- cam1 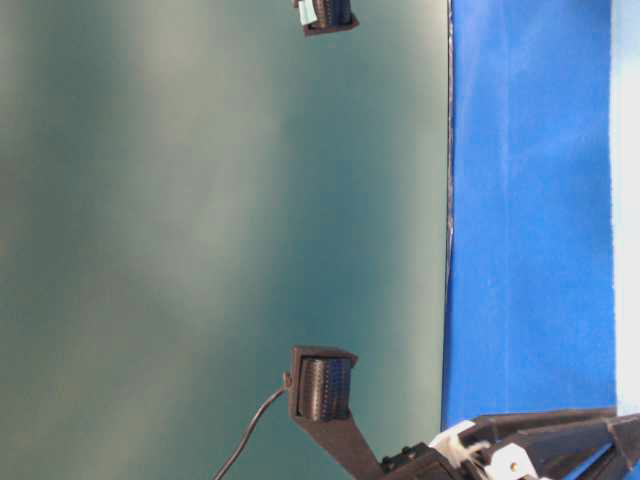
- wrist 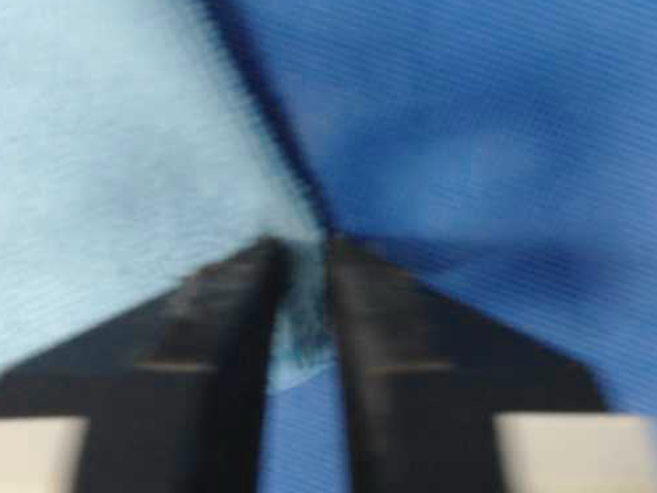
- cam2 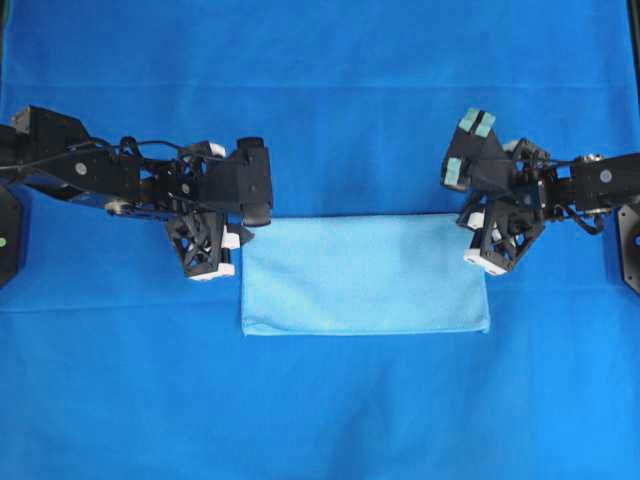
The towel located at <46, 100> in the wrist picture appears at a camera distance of 14.4 centimeters.
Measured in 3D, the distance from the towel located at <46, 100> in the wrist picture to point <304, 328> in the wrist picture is 6.0 centimeters.
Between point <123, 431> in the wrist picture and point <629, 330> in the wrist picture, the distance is 12.0 centimeters.
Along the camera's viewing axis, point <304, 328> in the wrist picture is 15.7 centimeters out.
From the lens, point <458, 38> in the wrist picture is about 15.9 centimeters away.
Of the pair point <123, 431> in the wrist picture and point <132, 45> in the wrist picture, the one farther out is point <132, 45> in the wrist picture.
